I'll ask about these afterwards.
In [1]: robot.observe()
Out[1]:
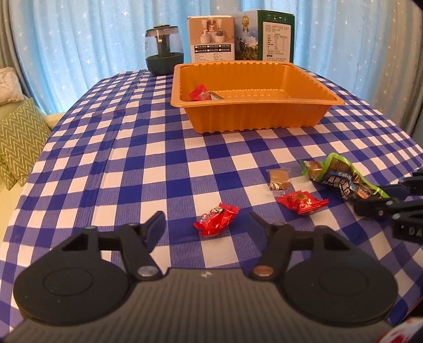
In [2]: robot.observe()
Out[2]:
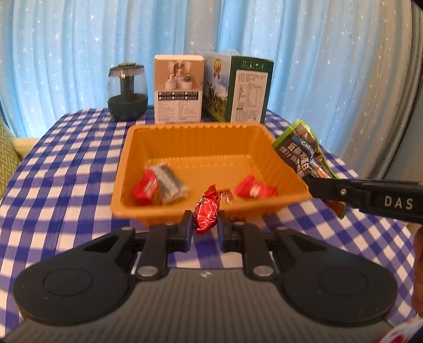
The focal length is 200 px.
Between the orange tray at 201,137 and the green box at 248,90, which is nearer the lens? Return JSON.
{"result": "orange tray"}

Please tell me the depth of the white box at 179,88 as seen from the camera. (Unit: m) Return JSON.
{"result_m": 0.500}

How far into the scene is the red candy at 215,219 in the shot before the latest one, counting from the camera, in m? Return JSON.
{"result_m": 0.165}

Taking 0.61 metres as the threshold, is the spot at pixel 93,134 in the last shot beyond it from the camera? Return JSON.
{"result": false}

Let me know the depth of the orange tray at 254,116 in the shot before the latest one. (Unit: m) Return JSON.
{"result_m": 0.274}

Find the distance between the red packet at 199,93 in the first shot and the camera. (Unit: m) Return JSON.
{"result_m": 0.280}

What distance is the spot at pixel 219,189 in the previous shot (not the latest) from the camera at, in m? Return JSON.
{"result_m": 0.215}

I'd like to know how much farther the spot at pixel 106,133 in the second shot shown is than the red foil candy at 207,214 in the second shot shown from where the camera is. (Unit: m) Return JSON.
{"result_m": 0.326}

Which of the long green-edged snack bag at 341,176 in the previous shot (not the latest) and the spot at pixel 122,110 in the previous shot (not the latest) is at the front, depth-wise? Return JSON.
{"result": "long green-edged snack bag at 341,176 in the previous shot (not the latest)"}

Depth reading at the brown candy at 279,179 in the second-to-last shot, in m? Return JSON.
{"result_m": 0.204}

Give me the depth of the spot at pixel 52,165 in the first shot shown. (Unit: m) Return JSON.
{"result_m": 0.257}

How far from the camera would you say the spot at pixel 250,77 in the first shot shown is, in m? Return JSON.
{"result_m": 0.402}

